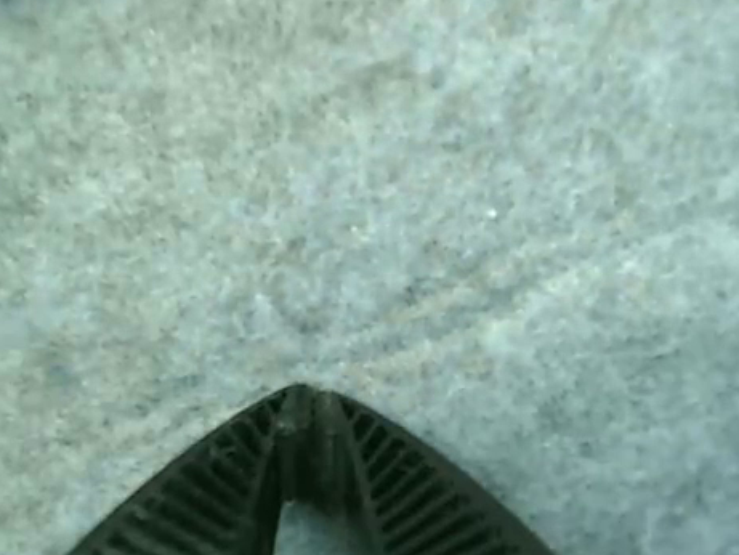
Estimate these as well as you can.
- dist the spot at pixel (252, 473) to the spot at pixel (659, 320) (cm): 6.6
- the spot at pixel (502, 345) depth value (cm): 11.6
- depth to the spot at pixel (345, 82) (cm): 11.8
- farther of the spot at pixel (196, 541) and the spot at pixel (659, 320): spot at pixel (659, 320)
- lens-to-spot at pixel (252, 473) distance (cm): 10.1
